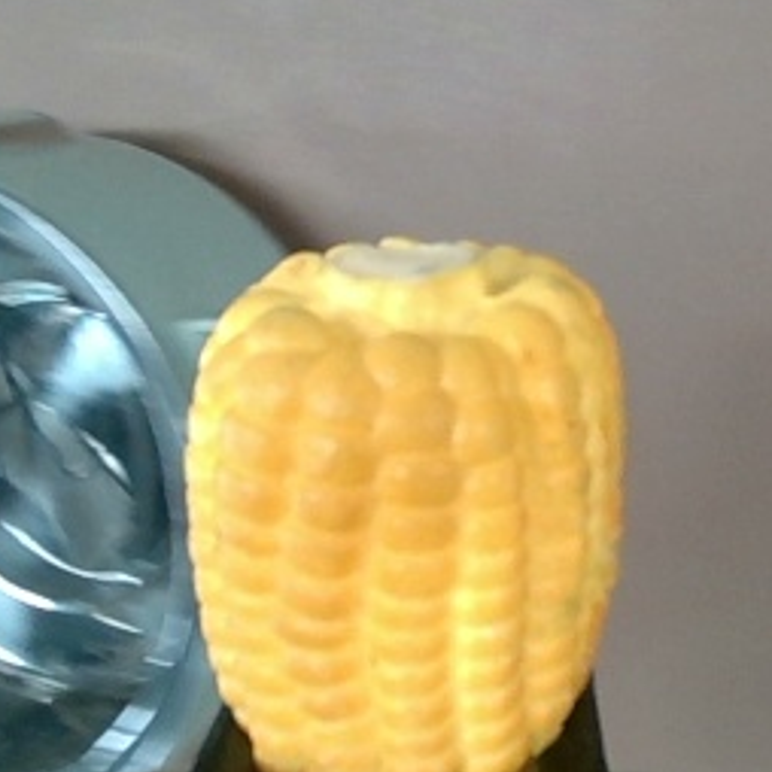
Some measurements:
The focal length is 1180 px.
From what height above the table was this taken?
43.8 cm
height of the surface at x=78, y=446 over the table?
5.3 cm
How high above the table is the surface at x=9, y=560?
5.7 cm
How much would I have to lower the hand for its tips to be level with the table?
29.1 cm
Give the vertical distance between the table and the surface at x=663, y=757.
0.0 cm
